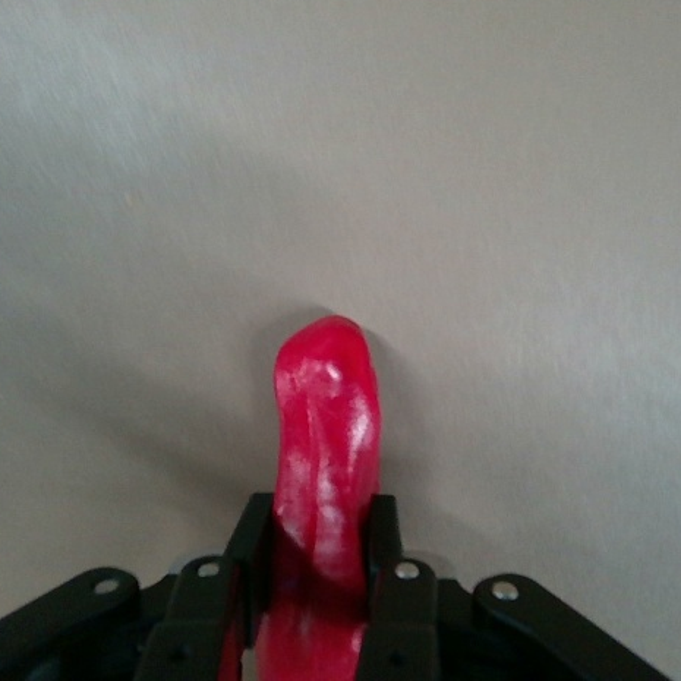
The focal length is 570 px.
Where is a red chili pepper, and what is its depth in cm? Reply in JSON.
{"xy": [325, 380], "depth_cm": 13.4}
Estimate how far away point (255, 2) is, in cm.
15.5
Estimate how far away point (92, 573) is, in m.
0.11
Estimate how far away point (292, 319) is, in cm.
16.2
